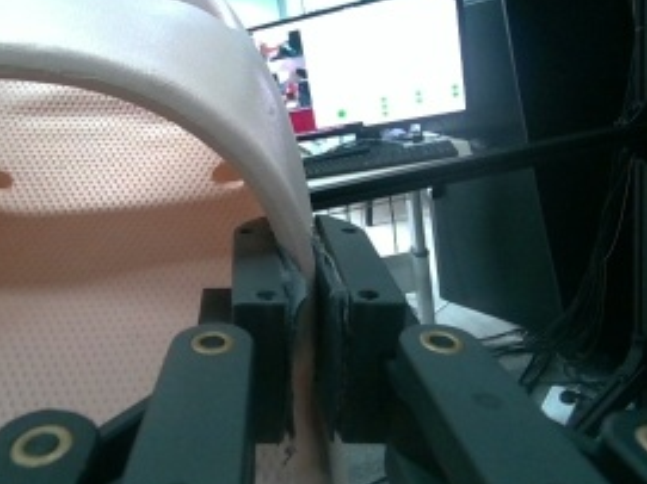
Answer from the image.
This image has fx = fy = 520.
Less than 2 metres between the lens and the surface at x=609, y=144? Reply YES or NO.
YES
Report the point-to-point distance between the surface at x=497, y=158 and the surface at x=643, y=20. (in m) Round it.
0.3 metres
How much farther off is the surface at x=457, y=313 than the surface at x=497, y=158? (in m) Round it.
1.0 metres
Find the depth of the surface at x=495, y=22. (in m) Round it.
1.5 metres
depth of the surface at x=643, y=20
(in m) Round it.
1.0 metres
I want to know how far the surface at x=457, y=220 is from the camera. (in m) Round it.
1.8 metres
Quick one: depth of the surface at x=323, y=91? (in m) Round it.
1.5 metres
